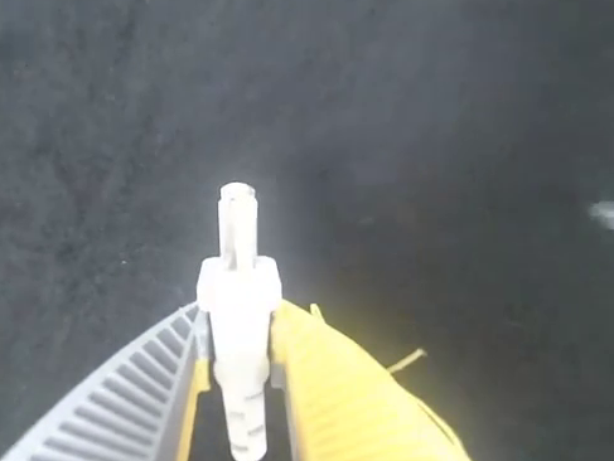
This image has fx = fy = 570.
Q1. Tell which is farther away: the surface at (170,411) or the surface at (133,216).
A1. the surface at (133,216)

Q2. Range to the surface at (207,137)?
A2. about 140 millimetres

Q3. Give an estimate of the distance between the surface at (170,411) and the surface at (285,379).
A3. about 25 millimetres

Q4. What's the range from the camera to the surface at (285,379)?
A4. about 109 millimetres

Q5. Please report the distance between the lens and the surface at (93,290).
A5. about 145 millimetres

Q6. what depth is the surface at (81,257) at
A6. about 142 millimetres

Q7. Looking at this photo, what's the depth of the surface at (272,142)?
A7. about 142 millimetres

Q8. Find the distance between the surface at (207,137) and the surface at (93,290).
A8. about 49 millimetres

